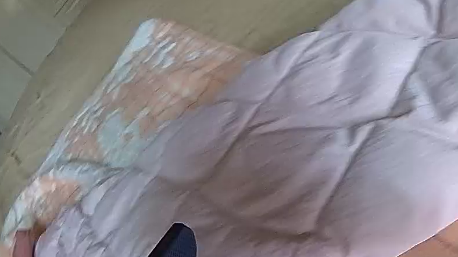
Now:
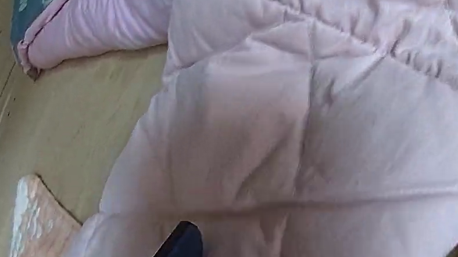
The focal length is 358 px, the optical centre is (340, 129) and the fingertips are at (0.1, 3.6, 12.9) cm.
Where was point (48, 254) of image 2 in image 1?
[188, 76]
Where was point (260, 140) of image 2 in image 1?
out of view
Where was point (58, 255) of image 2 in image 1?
[213, 74]
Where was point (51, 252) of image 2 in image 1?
[195, 74]
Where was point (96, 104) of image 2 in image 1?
out of view
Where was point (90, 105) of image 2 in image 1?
out of view
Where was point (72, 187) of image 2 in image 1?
[236, 28]
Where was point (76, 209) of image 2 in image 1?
[244, 42]
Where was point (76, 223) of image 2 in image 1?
[245, 51]
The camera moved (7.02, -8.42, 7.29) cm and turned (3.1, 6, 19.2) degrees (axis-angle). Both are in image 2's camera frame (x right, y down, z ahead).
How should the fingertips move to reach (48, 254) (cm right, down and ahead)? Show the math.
In image 1: (188, 76)
Lens distortion: too large to triangulate
Estimated depth ~ 20.5 cm
Right of the camera ~ -24.0 cm
Down from the camera ~ 10.3 cm
Offset = (right, down, depth) - fingertips = (-24.0, 10.3, 20.5) - (0.1, 3.6, 12.9) = (-24.1, 6.7, 7.6) cm
Would the fingertips close on that exact spot? no
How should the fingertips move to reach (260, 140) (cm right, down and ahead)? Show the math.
In image 1: out of view, so can't triangulate
Estimated depth ~ 10.5 cm
Right of the camera = (x - centre x) * depth / focal length = (260 - 340) * 10.5 / 358 = -2.3 cm
Down from the camera = (y - centre y) * depth / focal length = (140 - 129) * 10.5 / 358 = 0.3 cm
Offset = (right, down, depth) - fingertips = (-2.3, 0.3, 10.5) - (0.1, 3.6, 12.9) = (-2.4, -3.3, -2.4) cm
Would the fingertips close on that exact spot? no
